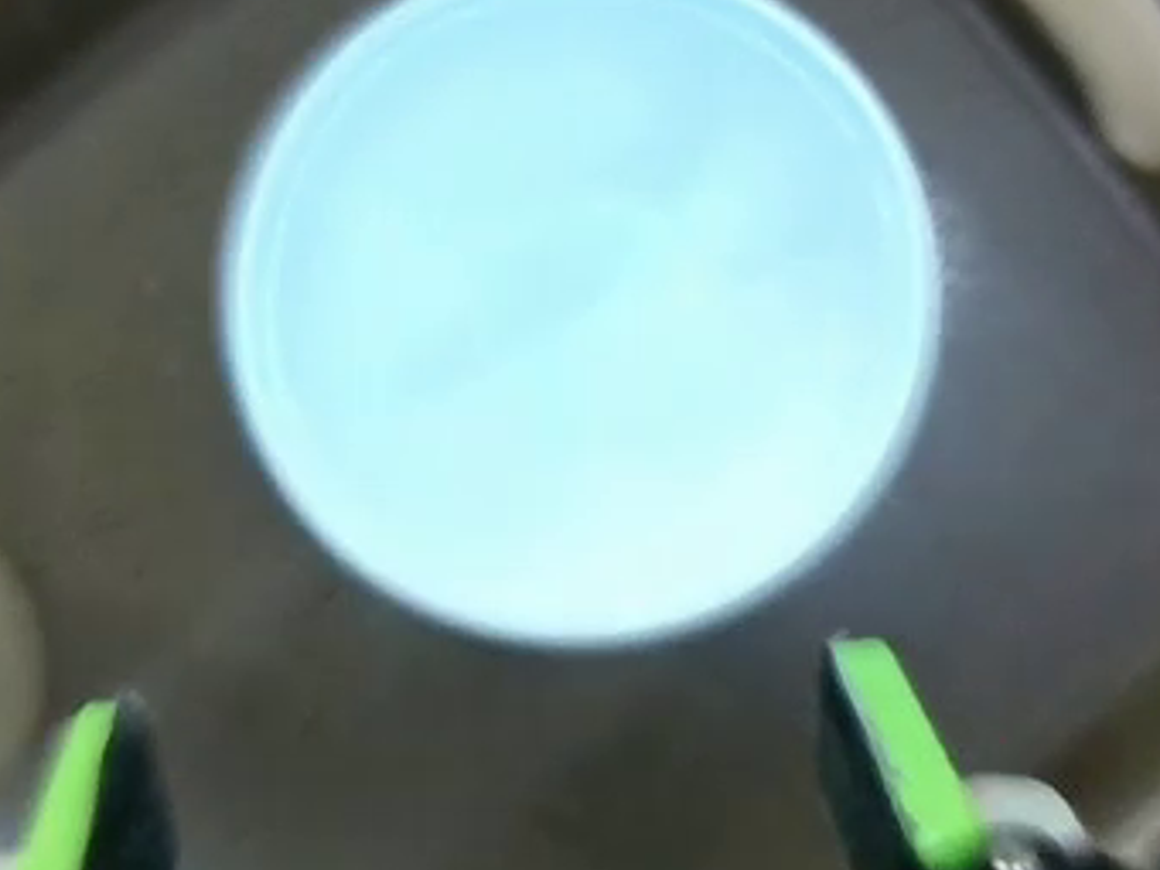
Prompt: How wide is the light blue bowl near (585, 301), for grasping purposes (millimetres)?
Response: 116mm

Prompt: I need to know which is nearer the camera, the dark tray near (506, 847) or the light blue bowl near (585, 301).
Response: the light blue bowl

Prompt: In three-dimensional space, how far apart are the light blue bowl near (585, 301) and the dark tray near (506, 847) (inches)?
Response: 4.9in

